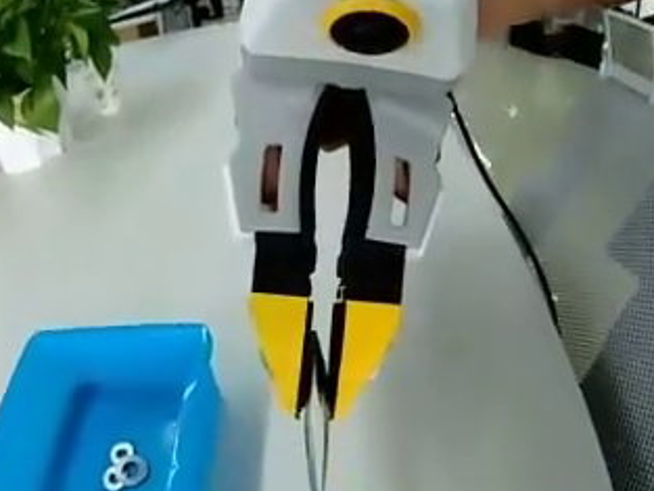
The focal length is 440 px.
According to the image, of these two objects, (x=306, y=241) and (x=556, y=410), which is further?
(x=556, y=410)

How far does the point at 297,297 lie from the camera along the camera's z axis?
15.3 centimetres

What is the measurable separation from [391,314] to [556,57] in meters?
5.68

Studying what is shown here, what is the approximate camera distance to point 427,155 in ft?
0.54

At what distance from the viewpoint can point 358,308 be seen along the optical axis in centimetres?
15.5

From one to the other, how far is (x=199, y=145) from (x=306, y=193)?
427 millimetres

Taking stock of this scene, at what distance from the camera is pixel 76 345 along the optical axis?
0.23 m

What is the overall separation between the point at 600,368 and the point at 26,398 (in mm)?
371

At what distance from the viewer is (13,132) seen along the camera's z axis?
1.737ft

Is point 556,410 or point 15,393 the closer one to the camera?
point 15,393

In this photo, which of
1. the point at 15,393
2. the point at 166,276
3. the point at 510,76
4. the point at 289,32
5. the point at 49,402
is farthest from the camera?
the point at 510,76

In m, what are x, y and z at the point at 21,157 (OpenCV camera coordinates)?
(-0.467, -0.160, 0.562)

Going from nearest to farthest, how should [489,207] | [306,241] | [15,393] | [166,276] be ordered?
[306,241] < [15,393] < [166,276] < [489,207]

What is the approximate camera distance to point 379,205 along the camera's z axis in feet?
0.53

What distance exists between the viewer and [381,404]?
0.24 metres

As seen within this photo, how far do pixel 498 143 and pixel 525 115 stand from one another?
66.0 cm

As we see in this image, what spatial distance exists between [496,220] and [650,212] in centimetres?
14.9

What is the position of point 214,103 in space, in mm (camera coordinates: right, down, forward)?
(-180, -237, 683)

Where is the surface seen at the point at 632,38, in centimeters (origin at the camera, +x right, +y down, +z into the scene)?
(153.8, -115.2, 169.3)

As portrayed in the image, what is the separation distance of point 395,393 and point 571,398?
0.11 metres

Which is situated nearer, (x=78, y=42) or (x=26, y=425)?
(x=26, y=425)

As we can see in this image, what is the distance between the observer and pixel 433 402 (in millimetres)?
236

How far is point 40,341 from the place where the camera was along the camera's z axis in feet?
0.72
